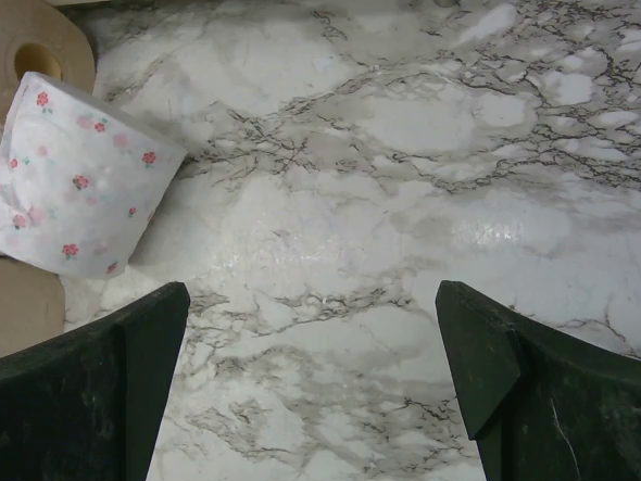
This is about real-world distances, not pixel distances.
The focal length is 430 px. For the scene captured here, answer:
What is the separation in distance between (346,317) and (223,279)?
0.104 m

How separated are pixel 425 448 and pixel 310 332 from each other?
0.355 feet

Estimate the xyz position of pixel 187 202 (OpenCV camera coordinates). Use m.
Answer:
(-0.111, -0.032, 0.358)

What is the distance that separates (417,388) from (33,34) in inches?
15.98

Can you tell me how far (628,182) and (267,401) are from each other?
280 millimetres

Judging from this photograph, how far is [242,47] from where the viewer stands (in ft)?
1.164

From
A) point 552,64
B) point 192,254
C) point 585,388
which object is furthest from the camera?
point 192,254

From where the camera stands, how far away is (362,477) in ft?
0.947

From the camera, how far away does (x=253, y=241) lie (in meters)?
0.334

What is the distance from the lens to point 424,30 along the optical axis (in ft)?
0.996

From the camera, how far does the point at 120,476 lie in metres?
0.101

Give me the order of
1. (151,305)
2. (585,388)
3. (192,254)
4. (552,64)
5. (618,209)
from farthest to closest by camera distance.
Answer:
(192,254) → (552,64) → (618,209) → (151,305) → (585,388)

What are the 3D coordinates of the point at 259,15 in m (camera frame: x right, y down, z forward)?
(-0.051, -0.187, 0.352)

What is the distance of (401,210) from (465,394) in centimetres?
18.8

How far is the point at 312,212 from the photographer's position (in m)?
0.319

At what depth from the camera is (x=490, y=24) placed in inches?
11.34

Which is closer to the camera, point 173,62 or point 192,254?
point 192,254

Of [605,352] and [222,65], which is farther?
[222,65]

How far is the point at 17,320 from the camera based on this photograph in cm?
35.1

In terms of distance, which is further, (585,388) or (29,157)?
(29,157)

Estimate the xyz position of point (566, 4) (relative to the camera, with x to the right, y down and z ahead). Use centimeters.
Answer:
(16.2, -15.5, 27.3)

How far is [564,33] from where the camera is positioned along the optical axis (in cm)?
27.2

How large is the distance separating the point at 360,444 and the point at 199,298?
164 mm
